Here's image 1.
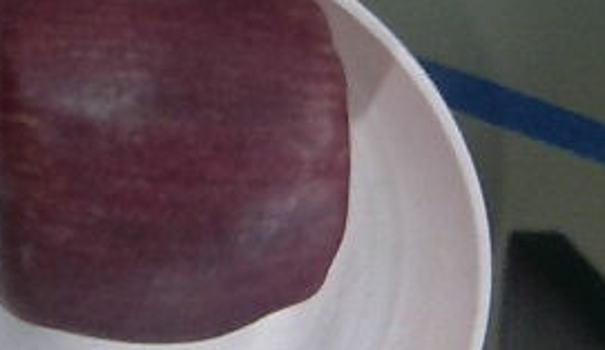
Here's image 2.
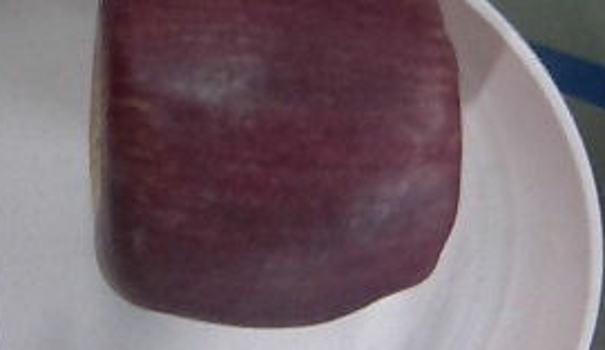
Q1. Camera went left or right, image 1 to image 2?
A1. left

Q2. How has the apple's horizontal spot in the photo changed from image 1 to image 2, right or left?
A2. right

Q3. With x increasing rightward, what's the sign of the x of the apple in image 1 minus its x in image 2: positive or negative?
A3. negative

